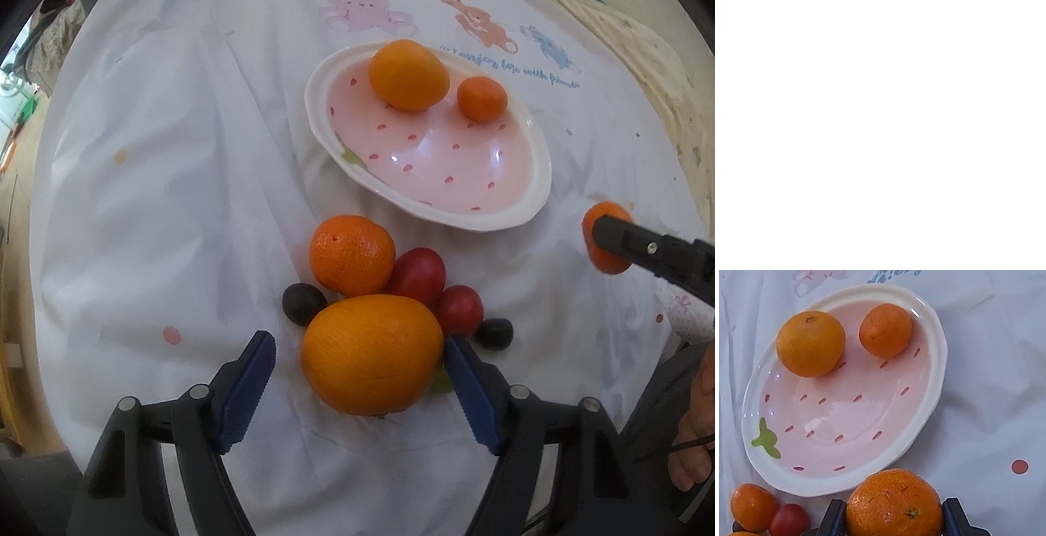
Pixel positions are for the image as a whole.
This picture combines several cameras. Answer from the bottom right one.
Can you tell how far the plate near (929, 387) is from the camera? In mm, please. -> That's 185mm.
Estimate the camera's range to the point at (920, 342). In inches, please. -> About 8.6in.
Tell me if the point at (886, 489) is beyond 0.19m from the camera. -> no
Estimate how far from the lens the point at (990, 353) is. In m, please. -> About 0.192m.
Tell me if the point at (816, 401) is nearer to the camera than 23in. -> yes
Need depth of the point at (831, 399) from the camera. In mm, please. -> 247mm, roughly.
